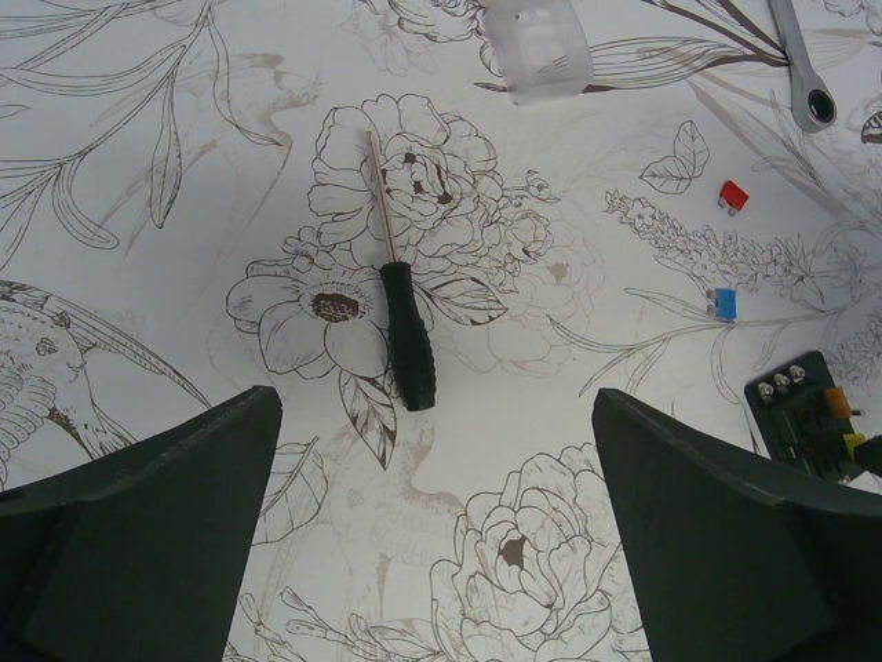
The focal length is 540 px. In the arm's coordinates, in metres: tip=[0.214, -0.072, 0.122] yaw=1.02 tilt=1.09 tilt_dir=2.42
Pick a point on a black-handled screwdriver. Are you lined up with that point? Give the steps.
Black-handled screwdriver: at (408, 338)
Spot straight below the gripper: (354, 413)
Gap right in the image ≈ 0.023 m
Gap up in the image ≈ 0.035 m
Image right, in the arm's axes = (cos(yaw), sin(yaw)) = (cos(1.02), sin(1.02)) = (0.523, 0.852)
Image up, in the arm's axes = (-sin(yaw), cos(yaw)) = (-0.852, 0.523)
Move = gap right × image right + gap up × image up = 0.023 × (0.523, 0.852) + 0.035 × (-0.852, 0.523) = (-0.018, 0.038) m
New position = tip + move = (0.214, -0.072) + (-0.018, 0.038) = (0.196, -0.034) m
Length of the move = √((-0.018)² + 0.038²) = 0.042 m
Lined up (within 0.02 m)? 0.042 ≥ 0.02, so no
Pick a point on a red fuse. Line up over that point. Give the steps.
Red fuse: at (733, 199)
Spot straight below the gripper: (354, 413)
Gap right in the image ≈ 0.248 m
Gap up in the image ≈ 0.142 m
Image right, in the arm's axes = (cos(yaw), sin(yaw)) = (cos(1.02), sin(1.02)) = (0.523, 0.852)
Image up, in the arm's axes = (-sin(yaw), cos(yaw)) = (-0.852, 0.523)
Move = gap right × image right + gap up × image up = 0.248 × (0.523, 0.852) + 0.142 × (-0.852, 0.523) = (0.009, 0.286) m
New position = tip + move = (0.214, -0.072) + (0.009, 0.286) = (0.223, 0.214) m
Length of the move = √(0.009² + 0.286²) = 0.286 m
Already lined up (within 0.02 m)? 0.286 ≥ 0.02, so no
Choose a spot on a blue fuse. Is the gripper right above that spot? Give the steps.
Blue fuse: at (724, 297)
Spot straight below the gripper: (354, 413)
Gap right in the image ≈ 0.233 m
Gap up in the image ≈ 0.074 m
Image right, in the arm's axes = (cos(yaw), sin(yaw)) = (cos(1.02), sin(1.02)) = (0.523, 0.852)
Image up, in the arm's axes = (-sin(yaw), cos(yaw)) = (-0.852, 0.523)
Move = gap right × image right + gap up × image up = 0.233 × (0.523, 0.852) + 0.074 × (-0.852, 0.523) = (0.059, 0.237) m
New position = tip + move = (0.214, -0.072) + (0.059, 0.237) = (0.273, 0.165) m
Length of the move = √(0.059² + 0.237²) = 0.244 m
Lined up (within 0.02 m)? 0.244 ≥ 0.02, so no
